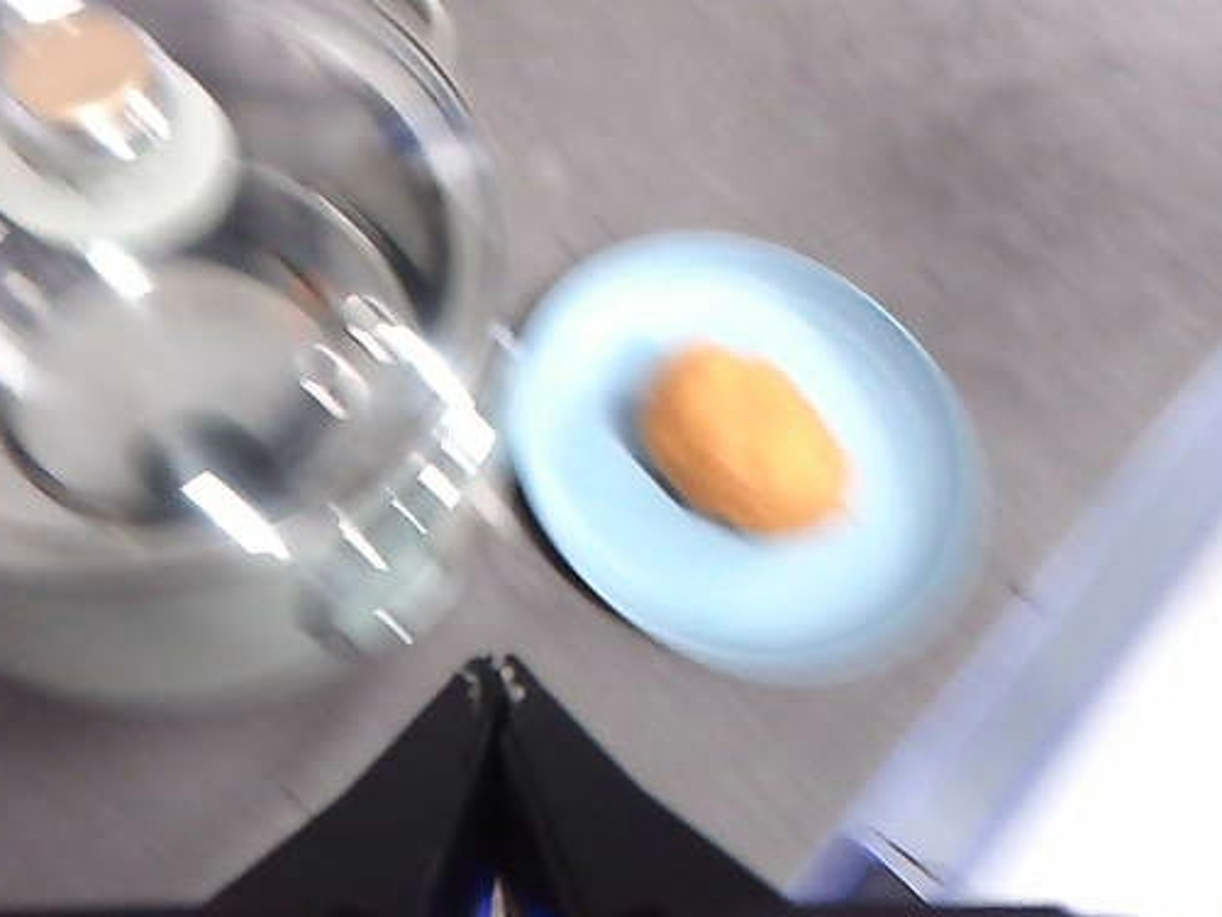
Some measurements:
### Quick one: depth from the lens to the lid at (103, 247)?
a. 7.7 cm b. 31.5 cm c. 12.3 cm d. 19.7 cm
b.

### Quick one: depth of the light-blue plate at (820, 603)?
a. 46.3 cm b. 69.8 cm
a.

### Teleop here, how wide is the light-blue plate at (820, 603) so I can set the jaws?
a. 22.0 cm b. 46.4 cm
a.

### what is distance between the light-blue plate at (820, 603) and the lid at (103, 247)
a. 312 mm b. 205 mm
a.

